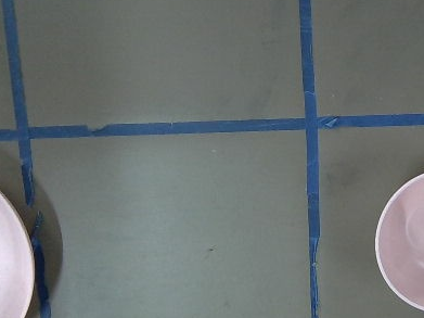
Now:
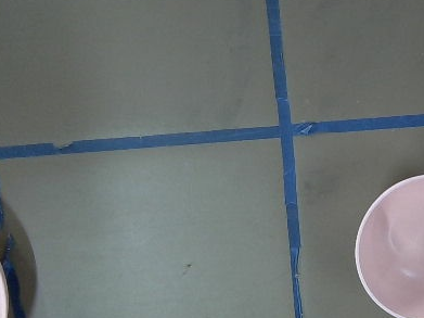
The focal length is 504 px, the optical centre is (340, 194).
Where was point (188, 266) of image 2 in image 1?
[210, 250]
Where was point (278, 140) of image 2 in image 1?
[303, 132]
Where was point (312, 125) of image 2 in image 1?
[337, 119]
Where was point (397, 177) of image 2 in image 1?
[416, 171]
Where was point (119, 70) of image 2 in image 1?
[155, 57]
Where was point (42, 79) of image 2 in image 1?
[81, 64]
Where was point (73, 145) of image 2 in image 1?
[106, 129]
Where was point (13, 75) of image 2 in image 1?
[53, 58]
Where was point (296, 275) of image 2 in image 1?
[314, 263]
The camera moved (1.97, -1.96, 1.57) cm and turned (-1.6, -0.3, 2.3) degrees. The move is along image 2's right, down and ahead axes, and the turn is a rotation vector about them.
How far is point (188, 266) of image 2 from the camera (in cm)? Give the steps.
In image 1: (210, 250)
Lens distortion: small
With the camera's turn undone = (210, 250) rotated by (1.6, 0.3, -2.3) degrees = (215, 241)
Parallax in x = 215 - 188 = 27 px
Pixels from centre = 215 - 340 = -125 px
Depth = (focal length * move right - pixels from centre * move ahead) / parallax = (504 * 1.97 - (-125) * 1.57) / 27 = (992.88 - (-196.25)) / 27 = 1189.13 / 27 = 44.0 cm
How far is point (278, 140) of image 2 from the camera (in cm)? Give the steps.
In image 1: (303, 132)
Lens distortion: small
With the camera's turn undone = (303, 132) rotated by (1.6, 0.3, -2.3) degrees = (303, 119)
Parallax in x = 303 - 278 = 25 px
Pixels from centre = 303 - 340 = -37 px
Depth = (focal length * move right - pixels from centre * move ahead) / parallax = (504 * 1.97 - (-37) * 1.57) / 25 = (992.88 - (-58.09)) / 25 = 1050.97 / 25 = 42.0 cm
